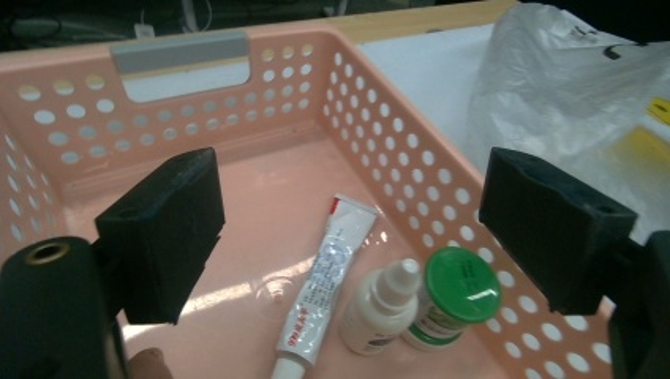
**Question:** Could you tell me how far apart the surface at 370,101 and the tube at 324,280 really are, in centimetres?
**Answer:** I get 11.9 cm.

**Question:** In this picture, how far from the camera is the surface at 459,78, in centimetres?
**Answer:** Around 38.0 cm.

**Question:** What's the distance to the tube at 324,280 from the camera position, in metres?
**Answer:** About 0.197 m.

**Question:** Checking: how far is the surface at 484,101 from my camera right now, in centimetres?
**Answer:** Depth: 35.6 cm.

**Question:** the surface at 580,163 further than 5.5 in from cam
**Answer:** Yes.

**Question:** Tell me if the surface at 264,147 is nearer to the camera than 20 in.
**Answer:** Yes.

